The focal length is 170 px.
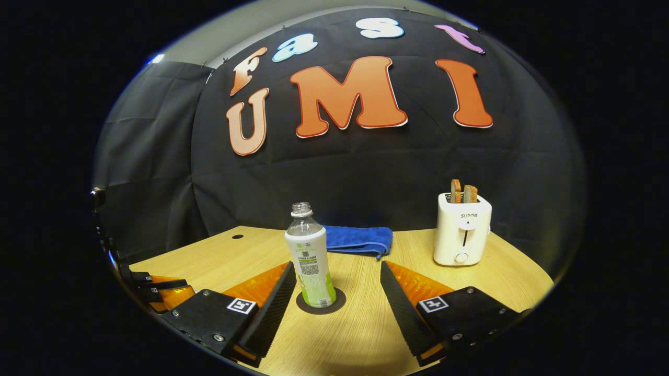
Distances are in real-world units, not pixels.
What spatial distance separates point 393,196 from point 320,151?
0.846 feet

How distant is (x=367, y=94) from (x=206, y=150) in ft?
2.522

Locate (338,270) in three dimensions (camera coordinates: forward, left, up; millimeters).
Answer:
(334, -6, -197)

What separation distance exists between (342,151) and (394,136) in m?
0.154

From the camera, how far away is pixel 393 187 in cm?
45.1

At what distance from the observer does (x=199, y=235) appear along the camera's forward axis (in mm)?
657

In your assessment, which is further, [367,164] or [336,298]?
[367,164]

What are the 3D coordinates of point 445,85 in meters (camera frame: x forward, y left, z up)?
(0.317, -0.328, 0.362)

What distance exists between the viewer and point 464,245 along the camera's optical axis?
24.8 cm

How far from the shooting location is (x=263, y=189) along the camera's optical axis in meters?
0.581

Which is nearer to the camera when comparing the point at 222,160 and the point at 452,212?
the point at 452,212

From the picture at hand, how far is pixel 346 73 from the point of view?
40.1 cm

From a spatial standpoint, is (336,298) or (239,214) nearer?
(336,298)

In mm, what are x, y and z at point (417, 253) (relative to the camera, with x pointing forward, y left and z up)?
(359, -205, -173)

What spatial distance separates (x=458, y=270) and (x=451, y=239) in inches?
3.54

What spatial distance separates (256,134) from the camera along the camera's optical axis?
535mm

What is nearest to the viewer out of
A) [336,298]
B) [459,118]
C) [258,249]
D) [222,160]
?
[336,298]

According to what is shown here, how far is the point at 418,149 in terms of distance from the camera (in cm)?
39.9

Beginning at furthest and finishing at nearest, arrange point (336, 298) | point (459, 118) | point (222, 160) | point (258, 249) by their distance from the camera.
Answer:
point (222, 160) > point (258, 249) > point (459, 118) > point (336, 298)

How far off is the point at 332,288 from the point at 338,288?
6.4 centimetres

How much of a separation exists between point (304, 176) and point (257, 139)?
25.2 centimetres

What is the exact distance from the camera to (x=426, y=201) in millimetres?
435

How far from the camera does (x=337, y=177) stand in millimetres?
488
